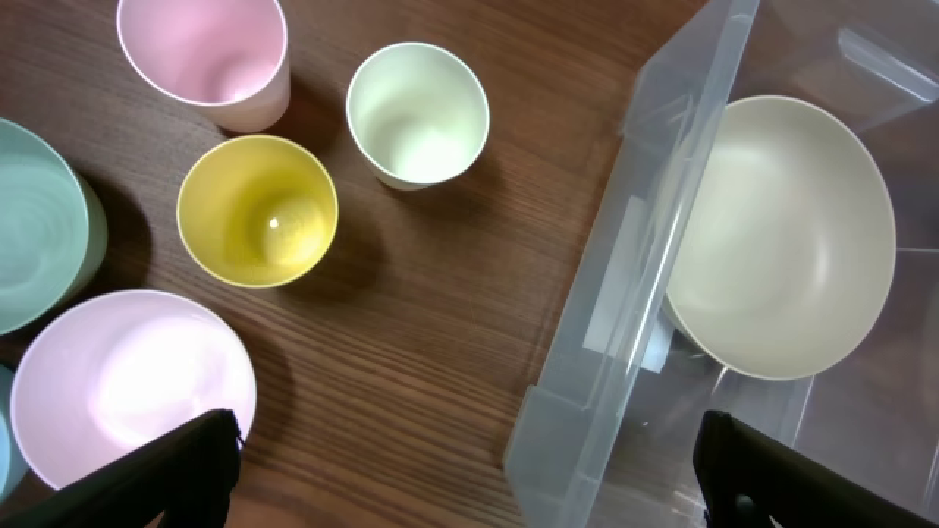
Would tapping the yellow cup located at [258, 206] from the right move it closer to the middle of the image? no
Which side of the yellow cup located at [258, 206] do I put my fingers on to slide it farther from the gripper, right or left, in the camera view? right
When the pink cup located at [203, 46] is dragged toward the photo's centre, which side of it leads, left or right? right
